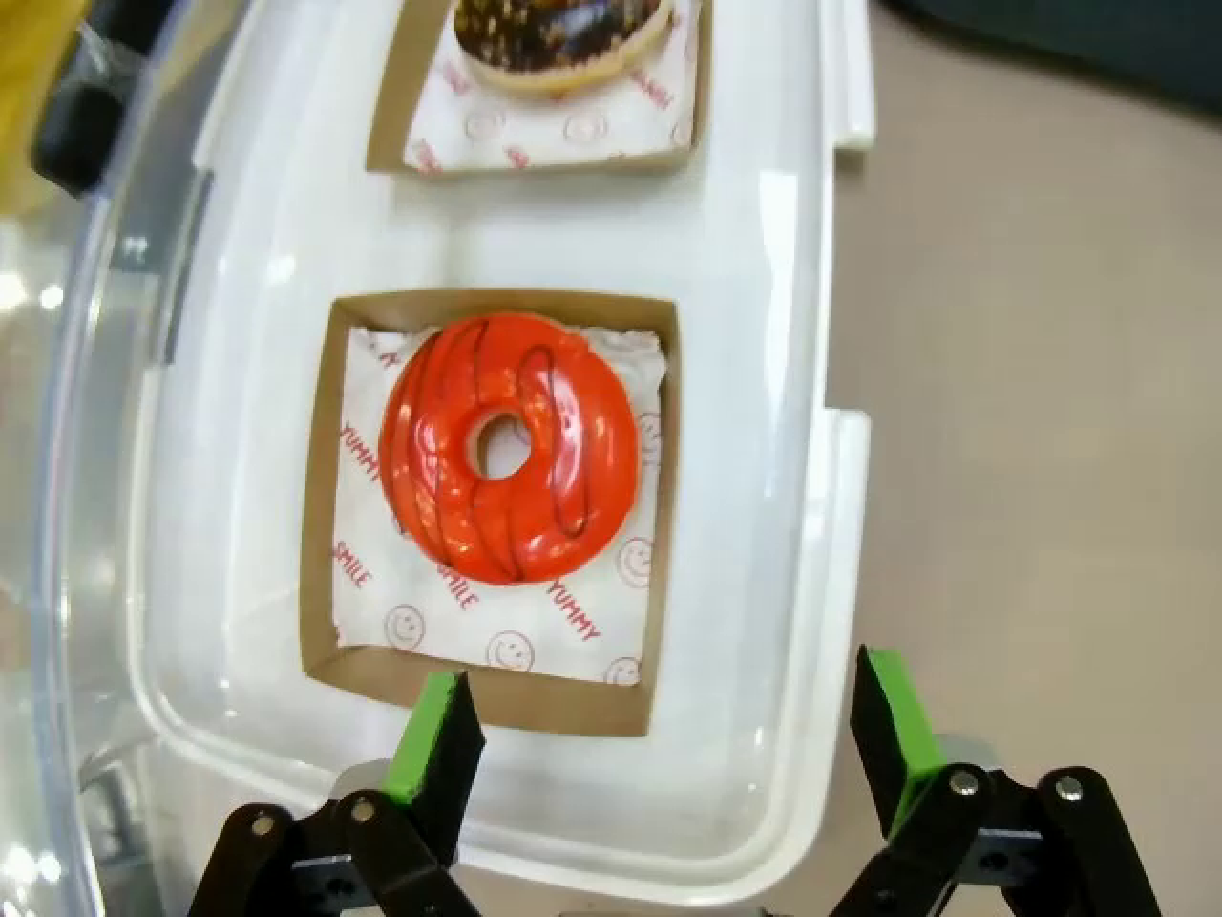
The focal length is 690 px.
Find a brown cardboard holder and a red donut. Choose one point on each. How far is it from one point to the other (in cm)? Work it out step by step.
Brown cardboard holder: at (510, 698), depth ≈ 23.5 cm
Red donut: at (527, 526), depth ≈ 21.5 cm
Offset in the image plane ≈ 6.3 cm
Depth offset = 23.5 − 21.5 = 2.0 cm
Distance = √(offset in the image plane² + depth offset²) = √(6.3² + 2.0²) = 6.6 cm
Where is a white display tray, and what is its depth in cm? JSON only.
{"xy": [694, 812], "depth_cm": 24.3}
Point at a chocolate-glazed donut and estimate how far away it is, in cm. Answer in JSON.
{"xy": [527, 46], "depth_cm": 23.1}
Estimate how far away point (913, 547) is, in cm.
23.9
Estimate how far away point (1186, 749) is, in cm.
21.4
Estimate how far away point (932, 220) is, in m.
0.238
